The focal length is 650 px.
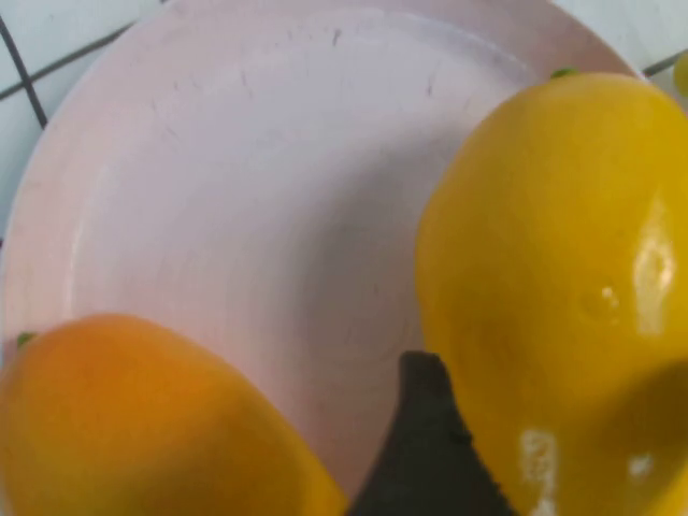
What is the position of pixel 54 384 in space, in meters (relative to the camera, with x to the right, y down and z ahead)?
(-0.057, 0.024, 0.131)

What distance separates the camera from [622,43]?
0.585 ft

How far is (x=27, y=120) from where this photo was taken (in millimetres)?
198

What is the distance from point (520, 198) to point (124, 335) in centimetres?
8.8

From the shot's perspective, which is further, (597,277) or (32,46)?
(32,46)

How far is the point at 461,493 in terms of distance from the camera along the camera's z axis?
0.232 feet

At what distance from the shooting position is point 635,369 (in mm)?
116

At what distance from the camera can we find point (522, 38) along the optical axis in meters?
0.175

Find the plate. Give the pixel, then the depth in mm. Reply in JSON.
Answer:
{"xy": [270, 194], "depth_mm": 188}

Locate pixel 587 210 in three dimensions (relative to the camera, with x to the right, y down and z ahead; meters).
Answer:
(0.046, -0.011, 0.122)

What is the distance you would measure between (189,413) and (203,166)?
0.271 ft

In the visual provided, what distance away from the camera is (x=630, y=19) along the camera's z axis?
178 millimetres

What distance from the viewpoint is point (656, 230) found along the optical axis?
120 mm

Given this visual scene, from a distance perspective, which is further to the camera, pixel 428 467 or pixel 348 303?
pixel 348 303

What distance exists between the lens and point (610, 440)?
0.117 metres

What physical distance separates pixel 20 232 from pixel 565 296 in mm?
143

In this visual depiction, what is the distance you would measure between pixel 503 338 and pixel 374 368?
0.210ft

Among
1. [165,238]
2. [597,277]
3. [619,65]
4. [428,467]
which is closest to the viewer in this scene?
[428,467]
